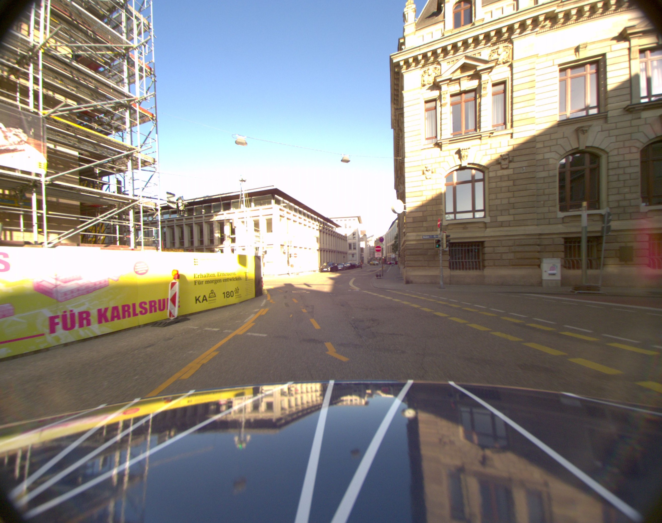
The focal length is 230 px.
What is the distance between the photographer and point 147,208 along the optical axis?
10.2 metres

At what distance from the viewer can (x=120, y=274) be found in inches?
226

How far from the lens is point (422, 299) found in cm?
971

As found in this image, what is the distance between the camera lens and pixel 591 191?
14.5m

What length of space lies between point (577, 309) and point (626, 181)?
33.2ft

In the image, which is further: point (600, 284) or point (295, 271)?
point (295, 271)

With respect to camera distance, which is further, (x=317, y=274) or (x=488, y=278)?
(x=317, y=274)

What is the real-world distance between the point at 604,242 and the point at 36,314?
21.8 m

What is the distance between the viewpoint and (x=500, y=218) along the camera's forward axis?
45.5 feet

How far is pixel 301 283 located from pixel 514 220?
14.8 meters

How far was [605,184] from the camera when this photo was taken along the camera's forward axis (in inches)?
490

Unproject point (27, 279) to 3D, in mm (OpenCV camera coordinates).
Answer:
(-5729, 284, 4370)

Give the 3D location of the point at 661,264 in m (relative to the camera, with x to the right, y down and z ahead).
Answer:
(16.62, 0.04, 11.75)

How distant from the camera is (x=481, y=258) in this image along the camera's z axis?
14.8m

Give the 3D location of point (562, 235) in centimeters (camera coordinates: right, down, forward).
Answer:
(1285, -158, 1297)

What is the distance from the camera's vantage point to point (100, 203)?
30.5ft

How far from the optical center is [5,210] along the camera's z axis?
7.91 meters

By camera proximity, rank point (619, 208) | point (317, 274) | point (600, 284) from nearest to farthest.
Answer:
point (600, 284) → point (619, 208) → point (317, 274)

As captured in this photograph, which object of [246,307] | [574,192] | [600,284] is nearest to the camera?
[246,307]

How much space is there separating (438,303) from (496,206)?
9159 millimetres

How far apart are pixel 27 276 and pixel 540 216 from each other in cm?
2007

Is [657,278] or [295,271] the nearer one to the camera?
[657,278]

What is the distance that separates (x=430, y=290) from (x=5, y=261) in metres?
14.7
